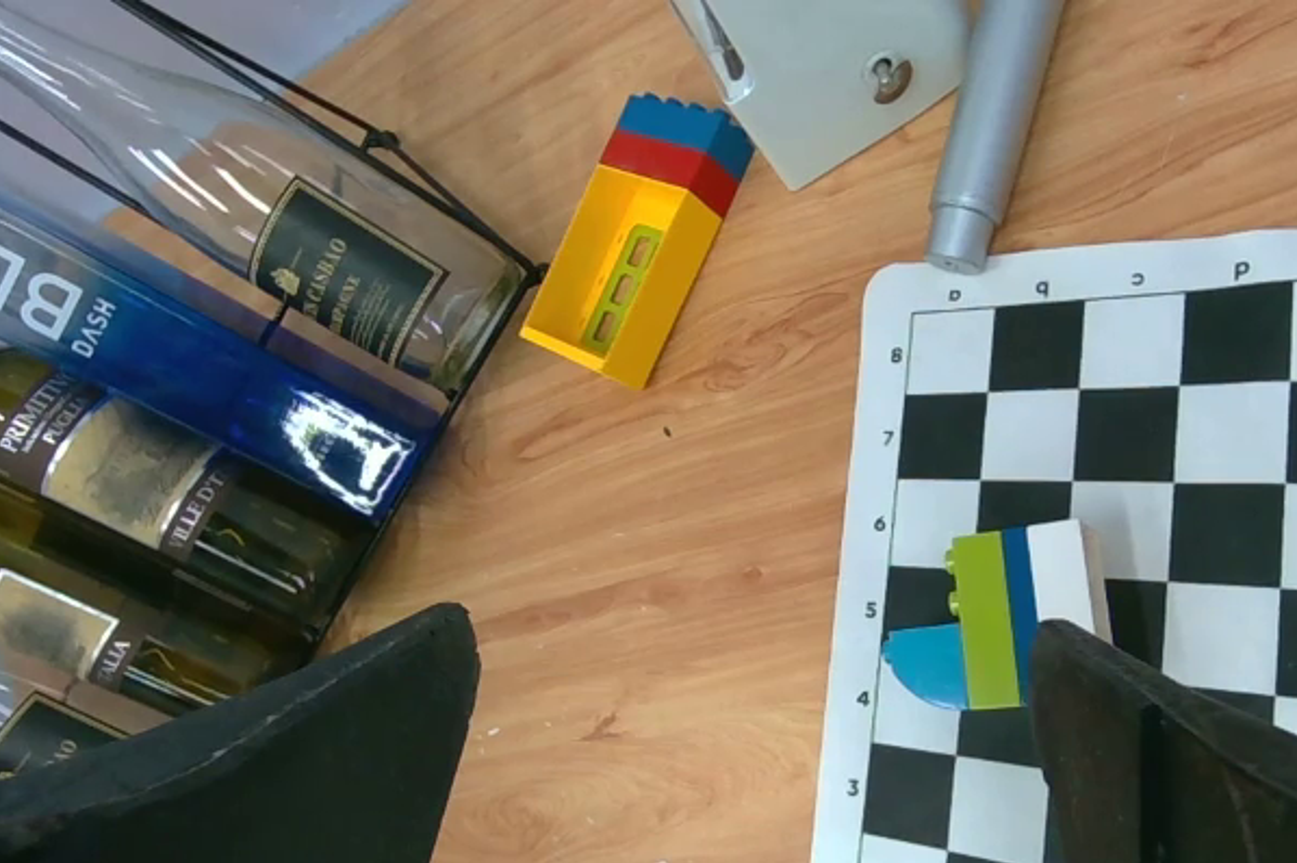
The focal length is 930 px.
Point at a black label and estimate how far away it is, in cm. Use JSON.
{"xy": [330, 265], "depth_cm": 44.4}
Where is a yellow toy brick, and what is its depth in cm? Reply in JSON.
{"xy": [643, 226], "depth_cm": 48.9}
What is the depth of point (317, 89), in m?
0.667
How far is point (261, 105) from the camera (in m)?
0.452
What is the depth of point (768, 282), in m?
0.448
